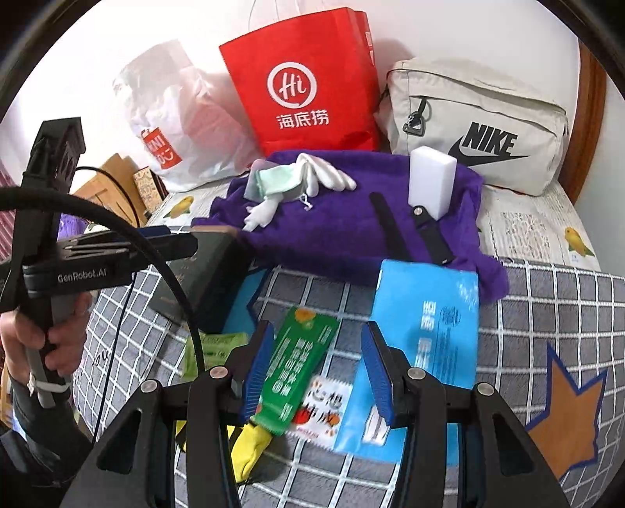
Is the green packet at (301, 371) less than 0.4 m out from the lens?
yep

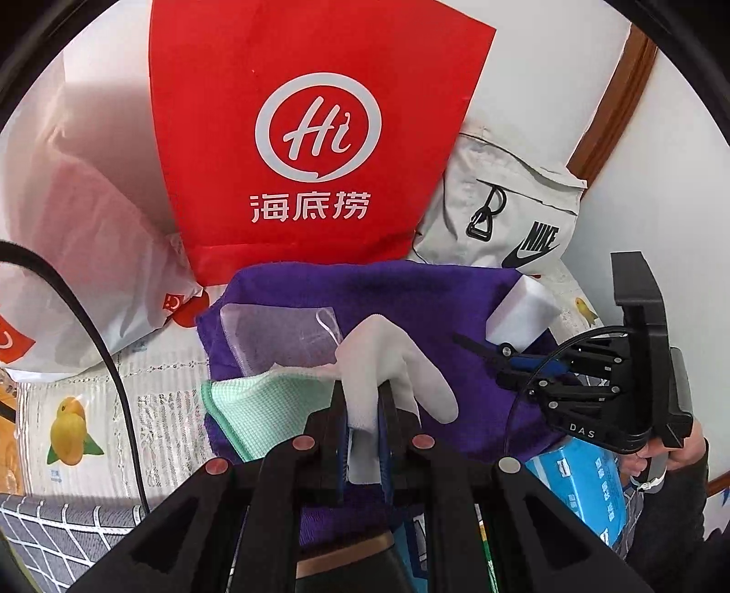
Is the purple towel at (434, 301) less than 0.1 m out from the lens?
nope

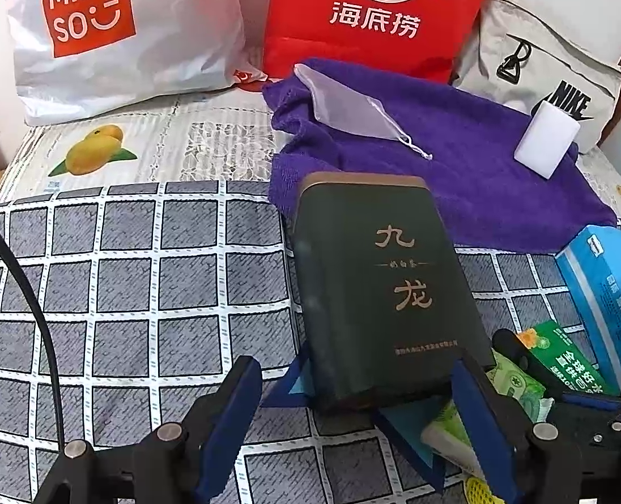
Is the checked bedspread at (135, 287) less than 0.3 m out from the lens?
yep

